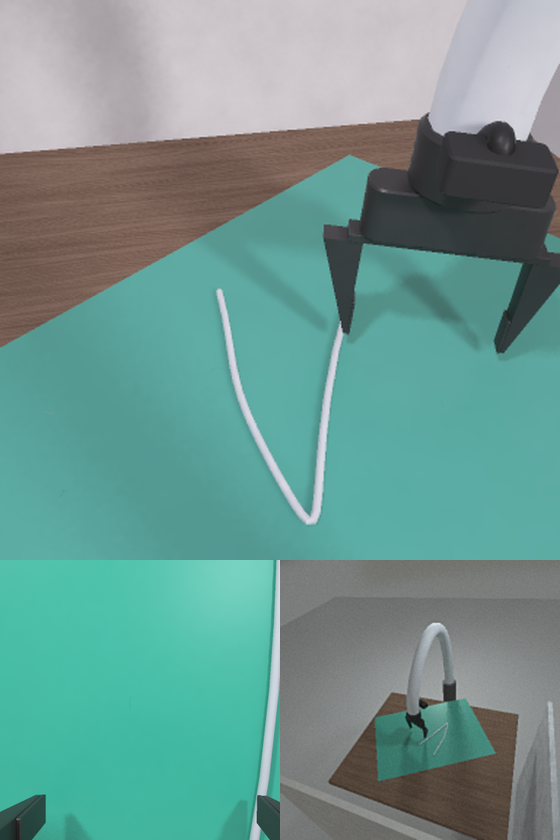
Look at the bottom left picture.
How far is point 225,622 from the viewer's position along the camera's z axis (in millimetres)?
161

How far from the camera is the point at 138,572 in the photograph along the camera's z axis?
161 millimetres

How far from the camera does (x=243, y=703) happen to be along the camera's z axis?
16.2 centimetres

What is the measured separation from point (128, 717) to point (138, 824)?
5.8 centimetres

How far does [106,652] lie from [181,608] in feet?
0.151

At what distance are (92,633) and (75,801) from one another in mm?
89

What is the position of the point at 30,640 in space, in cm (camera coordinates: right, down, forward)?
(-5.7, -3.1, 16.3)

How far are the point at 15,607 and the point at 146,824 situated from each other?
13.3 centimetres

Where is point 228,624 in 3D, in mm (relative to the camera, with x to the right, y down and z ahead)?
(47, -40, 161)

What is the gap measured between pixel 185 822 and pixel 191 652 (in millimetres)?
92

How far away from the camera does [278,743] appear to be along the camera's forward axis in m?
0.163

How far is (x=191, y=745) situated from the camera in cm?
16.4

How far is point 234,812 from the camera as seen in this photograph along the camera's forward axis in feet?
0.539

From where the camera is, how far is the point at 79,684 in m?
0.163

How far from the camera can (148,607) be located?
0.161 meters

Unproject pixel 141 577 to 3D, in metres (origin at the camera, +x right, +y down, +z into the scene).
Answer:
(0.001, -0.064, 0.161)

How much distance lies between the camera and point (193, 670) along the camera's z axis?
16.2 cm
